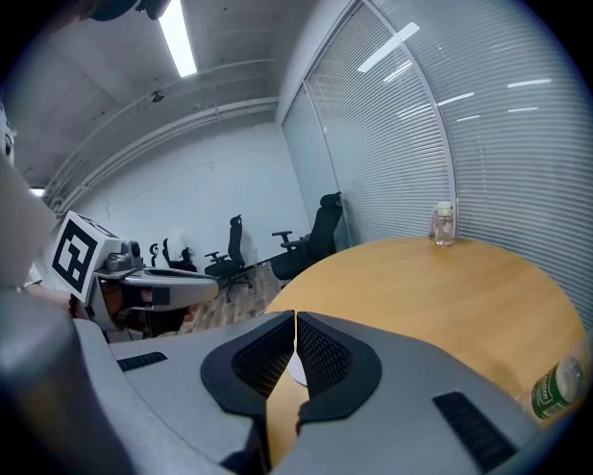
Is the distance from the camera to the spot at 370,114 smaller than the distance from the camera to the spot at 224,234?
yep
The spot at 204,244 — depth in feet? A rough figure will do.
8
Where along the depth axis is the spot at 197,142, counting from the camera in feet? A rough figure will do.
7
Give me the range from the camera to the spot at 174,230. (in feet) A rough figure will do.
7
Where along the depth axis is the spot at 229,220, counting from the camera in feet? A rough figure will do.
8
